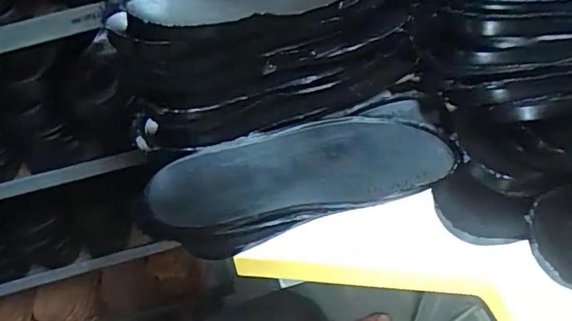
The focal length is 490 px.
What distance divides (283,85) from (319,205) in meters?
0.137

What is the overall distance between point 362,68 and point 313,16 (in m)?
0.084

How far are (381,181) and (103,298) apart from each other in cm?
78.7

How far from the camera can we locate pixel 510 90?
0.431m

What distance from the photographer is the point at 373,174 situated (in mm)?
470

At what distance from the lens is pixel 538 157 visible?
43.0 cm

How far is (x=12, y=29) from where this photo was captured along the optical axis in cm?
55.2

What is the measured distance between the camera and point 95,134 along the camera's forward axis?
713mm

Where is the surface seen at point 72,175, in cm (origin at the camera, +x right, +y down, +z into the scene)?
(-32.3, 2.2, 74.5)

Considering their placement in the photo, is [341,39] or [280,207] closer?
[280,207]

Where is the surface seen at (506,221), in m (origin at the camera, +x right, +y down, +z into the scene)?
(0.196, 0.054, 0.437)

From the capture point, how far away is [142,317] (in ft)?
3.434

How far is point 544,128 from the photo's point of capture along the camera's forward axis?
1.411 feet

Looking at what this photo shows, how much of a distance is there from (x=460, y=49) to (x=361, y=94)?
0.118m

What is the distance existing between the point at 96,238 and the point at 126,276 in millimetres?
151

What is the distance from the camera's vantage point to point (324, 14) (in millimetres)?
490

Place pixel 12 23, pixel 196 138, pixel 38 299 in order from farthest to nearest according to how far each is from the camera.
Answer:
pixel 38 299
pixel 12 23
pixel 196 138

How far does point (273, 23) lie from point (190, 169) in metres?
0.161

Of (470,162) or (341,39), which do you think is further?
(341,39)

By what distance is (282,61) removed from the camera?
498 mm

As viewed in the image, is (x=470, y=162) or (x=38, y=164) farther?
(x=38, y=164)

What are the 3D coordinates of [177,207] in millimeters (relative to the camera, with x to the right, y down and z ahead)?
(-96, 41, 435)

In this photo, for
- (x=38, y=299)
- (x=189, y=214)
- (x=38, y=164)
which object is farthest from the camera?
(x=38, y=299)
